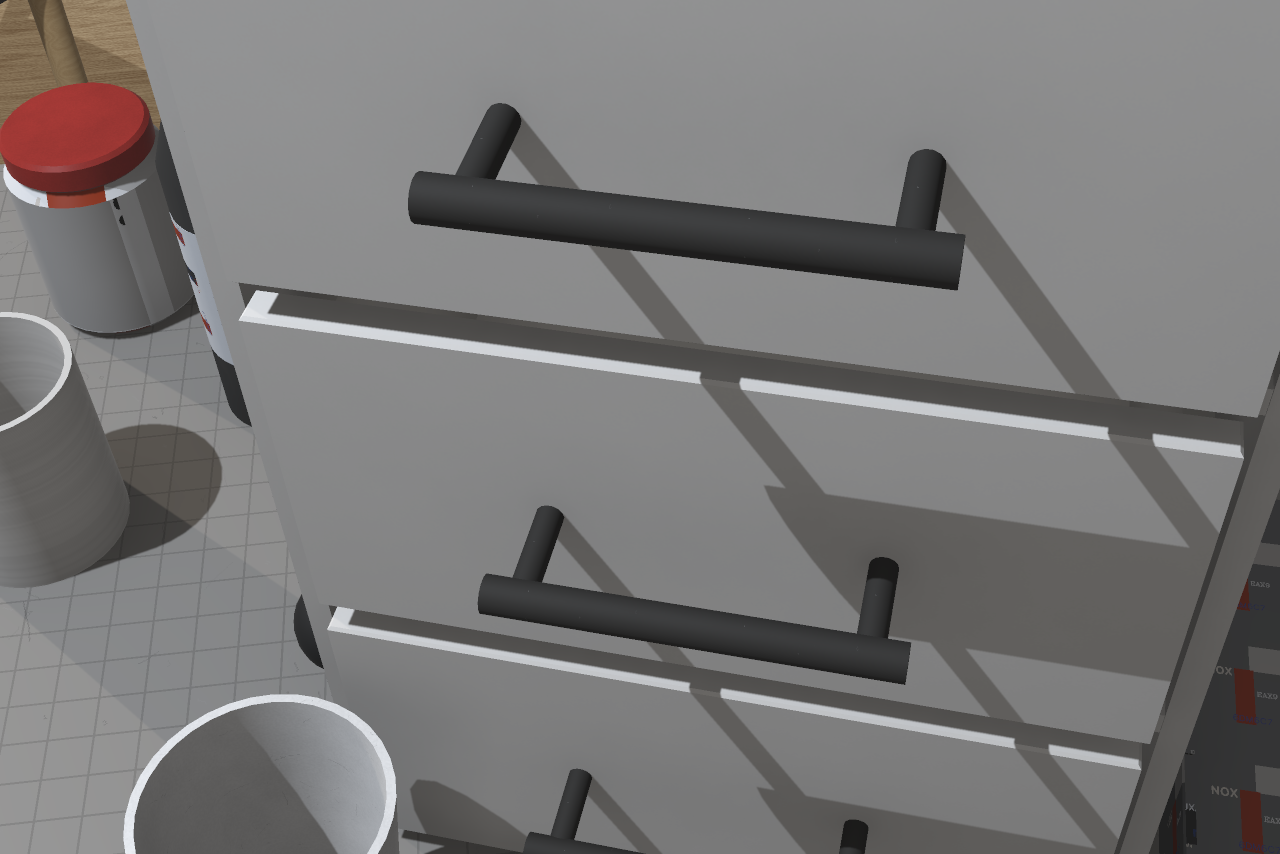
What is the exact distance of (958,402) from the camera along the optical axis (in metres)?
0.400

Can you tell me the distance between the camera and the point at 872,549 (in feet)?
1.438

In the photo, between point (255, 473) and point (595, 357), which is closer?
point (595, 357)

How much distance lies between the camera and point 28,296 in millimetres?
843

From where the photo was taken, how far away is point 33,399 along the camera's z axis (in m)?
0.730

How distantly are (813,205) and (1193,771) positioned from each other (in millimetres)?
314

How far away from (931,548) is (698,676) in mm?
105

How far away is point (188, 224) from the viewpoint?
68.7 centimetres

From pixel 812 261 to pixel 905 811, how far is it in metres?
0.256

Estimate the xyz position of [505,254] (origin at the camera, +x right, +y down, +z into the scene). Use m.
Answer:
(-0.032, -0.041, 0.393)

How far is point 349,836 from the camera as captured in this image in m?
0.574

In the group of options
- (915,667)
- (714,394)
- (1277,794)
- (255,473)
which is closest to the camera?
(714,394)

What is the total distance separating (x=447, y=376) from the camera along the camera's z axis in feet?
1.405

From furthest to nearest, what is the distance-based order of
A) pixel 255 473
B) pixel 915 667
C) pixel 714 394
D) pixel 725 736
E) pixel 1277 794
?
pixel 255 473 > pixel 1277 794 > pixel 725 736 > pixel 915 667 > pixel 714 394

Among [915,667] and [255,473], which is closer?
[915,667]

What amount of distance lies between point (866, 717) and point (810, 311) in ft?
0.530

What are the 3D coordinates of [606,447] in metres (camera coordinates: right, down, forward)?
(-0.009, 0.005, 0.434)

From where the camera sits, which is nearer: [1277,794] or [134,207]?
[1277,794]

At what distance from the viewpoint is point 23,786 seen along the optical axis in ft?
2.107

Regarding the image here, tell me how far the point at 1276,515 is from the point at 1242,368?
316mm

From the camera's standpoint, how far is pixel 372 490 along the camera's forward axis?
0.470m

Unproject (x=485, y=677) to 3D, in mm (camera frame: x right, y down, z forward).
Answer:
(-49, 79, 525)

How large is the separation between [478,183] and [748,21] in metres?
0.063
